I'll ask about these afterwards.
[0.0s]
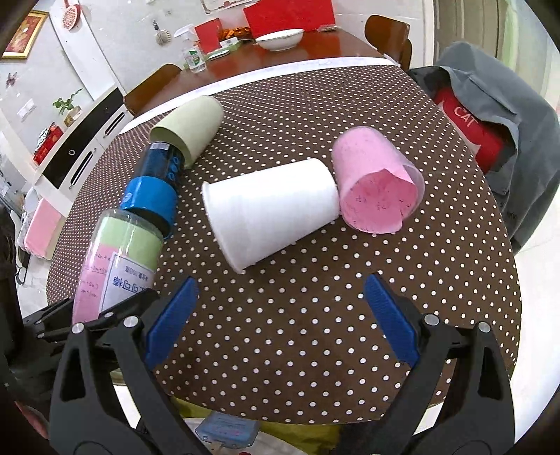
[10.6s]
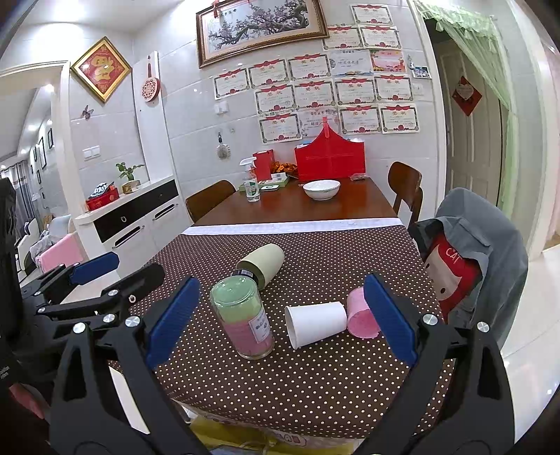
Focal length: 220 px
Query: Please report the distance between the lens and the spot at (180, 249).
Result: Approx. 684 mm
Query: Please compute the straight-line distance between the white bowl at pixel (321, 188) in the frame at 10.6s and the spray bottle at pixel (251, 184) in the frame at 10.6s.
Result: Approx. 336 mm
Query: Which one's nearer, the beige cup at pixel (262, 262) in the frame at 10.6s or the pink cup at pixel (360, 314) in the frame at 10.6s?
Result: The pink cup
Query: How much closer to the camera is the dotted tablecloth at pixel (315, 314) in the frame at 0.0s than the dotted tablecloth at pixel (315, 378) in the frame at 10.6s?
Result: 100 mm
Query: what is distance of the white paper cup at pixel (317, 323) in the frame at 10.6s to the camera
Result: Approx. 283 mm
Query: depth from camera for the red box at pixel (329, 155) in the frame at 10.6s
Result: Approx. 1182 mm
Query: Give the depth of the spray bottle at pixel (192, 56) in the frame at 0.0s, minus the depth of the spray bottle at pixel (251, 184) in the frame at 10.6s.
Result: -430 mm
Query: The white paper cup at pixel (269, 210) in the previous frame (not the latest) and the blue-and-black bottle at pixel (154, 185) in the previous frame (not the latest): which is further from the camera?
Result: The blue-and-black bottle
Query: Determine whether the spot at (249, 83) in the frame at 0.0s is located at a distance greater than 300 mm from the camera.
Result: Yes
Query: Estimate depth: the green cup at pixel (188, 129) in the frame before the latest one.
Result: Approx. 233 mm
